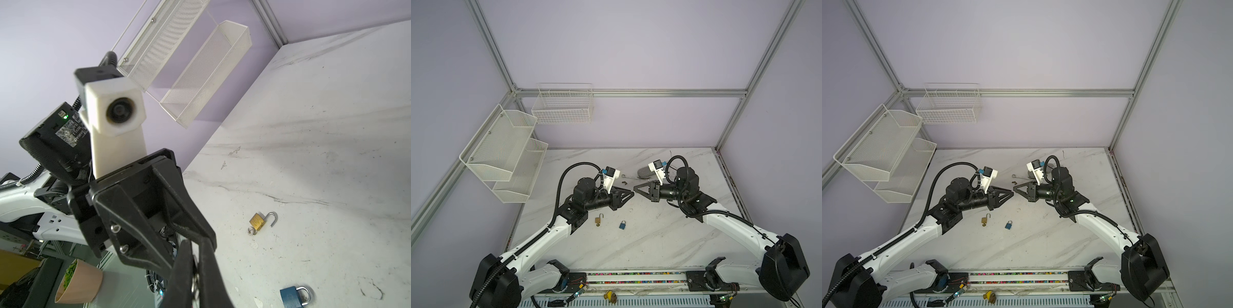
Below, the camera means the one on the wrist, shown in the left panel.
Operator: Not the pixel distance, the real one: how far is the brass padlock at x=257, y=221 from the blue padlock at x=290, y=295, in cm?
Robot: Roughly 11.9cm in a straight line.
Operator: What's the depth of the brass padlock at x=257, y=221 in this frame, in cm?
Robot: 36.7cm or so.
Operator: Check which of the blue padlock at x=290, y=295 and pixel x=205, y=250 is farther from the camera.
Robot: I think the blue padlock at x=290, y=295.
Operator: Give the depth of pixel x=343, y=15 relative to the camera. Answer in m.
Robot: Estimated at 0.483m.
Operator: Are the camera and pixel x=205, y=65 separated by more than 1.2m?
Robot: no
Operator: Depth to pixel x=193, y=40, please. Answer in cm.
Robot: The camera is 57.5cm from pixel x=193, y=40.
